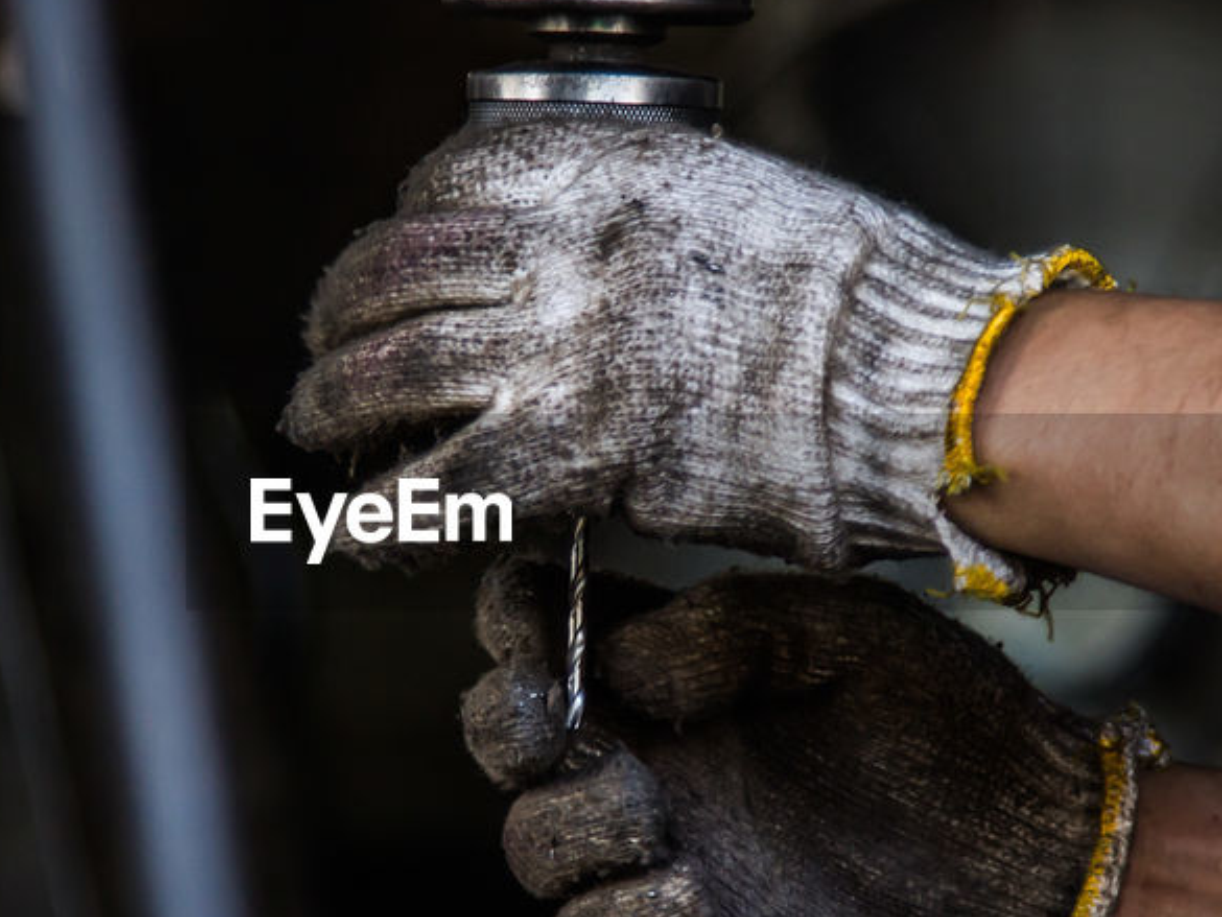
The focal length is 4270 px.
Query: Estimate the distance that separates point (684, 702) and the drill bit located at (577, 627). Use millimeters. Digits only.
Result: 70
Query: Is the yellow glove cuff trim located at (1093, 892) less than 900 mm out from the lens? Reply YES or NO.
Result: NO
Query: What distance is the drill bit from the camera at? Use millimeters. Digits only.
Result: 1117
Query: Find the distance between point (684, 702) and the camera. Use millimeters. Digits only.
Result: 1177
